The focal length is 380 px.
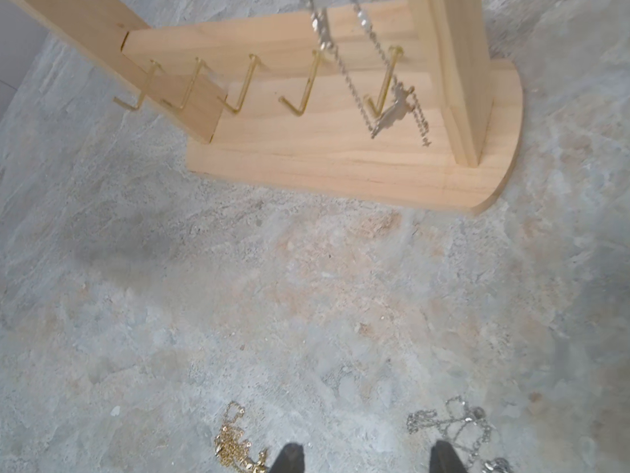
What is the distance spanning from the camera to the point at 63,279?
396 mm

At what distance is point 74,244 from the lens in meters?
0.403

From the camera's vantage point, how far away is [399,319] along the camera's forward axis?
0.714ft

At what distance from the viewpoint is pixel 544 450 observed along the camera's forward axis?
16.4cm

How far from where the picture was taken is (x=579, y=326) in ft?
0.558

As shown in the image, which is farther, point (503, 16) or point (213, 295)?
point (213, 295)

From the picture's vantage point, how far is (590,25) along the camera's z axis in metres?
0.207

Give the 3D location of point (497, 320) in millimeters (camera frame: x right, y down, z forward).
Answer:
(97, 41, 190)

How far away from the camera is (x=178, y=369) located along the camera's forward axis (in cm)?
29.0

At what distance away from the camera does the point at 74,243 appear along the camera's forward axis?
0.404 m

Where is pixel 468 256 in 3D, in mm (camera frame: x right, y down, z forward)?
(87, 11, 207)

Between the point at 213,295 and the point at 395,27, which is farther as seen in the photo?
the point at 213,295

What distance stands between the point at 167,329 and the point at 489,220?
0.797 feet

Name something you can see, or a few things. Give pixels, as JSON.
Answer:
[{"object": "hanging silver chain necklace", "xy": [393, 110]}]

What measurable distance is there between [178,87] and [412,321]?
0.222 metres

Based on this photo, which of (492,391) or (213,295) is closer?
(492,391)

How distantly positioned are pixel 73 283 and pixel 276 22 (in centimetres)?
31.0

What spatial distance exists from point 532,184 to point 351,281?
119 mm
